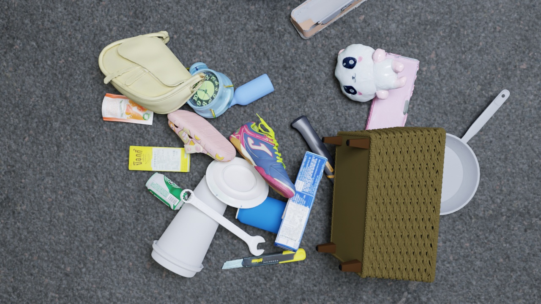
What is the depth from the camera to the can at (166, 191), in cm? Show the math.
Edge pixels: (149, 178), (182, 204)
Real size across the view: about 10.4 cm
Size in pixels = sqrt((182 - 149)^2 + (204 - 178)^2) = 42 px
Focal length: about 390 px
Depth = focal length * real size / size in pixels = 390 * 10.4 / 42 = 96.6 cm
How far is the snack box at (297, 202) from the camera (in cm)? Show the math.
Edge pixels: (316, 154), (284, 249)
Real size across the view: about 22.9 cm
Size in pixels = sqrt((316 - 284)^2 + (249 - 154)^2) = 100 px
Depth = focal length * real size / size in pixels = 390 * 22.9 / 100 = 89.3 cm
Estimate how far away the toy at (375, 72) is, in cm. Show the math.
Edge pixels: (335, 76), (405, 76)
Real size across the view: about 16.4 cm
Size in pixels = 405 - 335 = 70 px
Depth = focal length * real size / size in pixels = 390 * 16.4 / 70 = 91.4 cm
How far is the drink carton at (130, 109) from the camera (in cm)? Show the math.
Edge pixels: (101, 107), (153, 113)
Real size across the view: about 13.1 cm
Size in pixels = sqrt((153 - 101)^2 + (113 - 107)^2) = 52 px
Depth = focal length * real size / size in pixels = 390 * 13.1 / 52 = 98.2 cm
